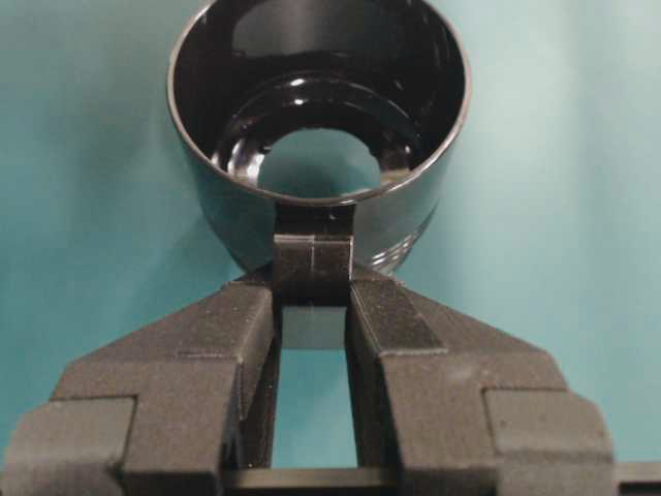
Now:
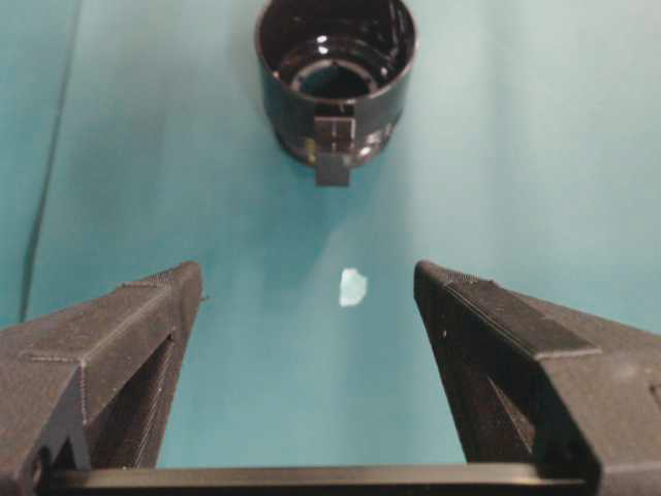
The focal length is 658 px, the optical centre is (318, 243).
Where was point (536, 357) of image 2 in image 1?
on the gripper
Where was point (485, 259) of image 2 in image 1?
hidden
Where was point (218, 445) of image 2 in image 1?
out of view
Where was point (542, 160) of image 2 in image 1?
out of view
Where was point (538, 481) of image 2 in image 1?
on the gripper
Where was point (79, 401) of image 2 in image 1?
on the gripper
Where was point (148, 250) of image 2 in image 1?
hidden
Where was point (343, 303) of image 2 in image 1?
out of view
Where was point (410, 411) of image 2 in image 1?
out of view
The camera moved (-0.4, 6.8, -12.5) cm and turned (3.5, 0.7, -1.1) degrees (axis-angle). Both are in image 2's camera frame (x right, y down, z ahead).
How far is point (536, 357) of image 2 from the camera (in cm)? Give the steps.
Match in image 1: it moves with the camera, so can't triangulate
Depth ≈ 8.8 cm
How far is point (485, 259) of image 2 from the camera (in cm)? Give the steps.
Match in image 1: hidden, so can't triangulate
Depth ≈ 31.6 cm
